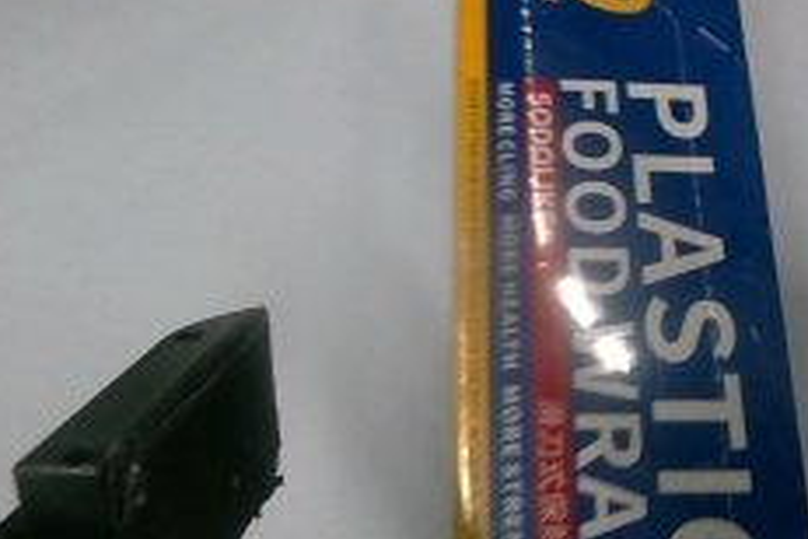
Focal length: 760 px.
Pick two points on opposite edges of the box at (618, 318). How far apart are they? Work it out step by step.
Actual size: about 5.1 cm
Edge pixels: (459, 318), (781, 318)
Size in the image = 781 - 459 = 322 px
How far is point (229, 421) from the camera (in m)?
0.083
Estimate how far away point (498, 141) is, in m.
0.128
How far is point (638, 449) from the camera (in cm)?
11.2
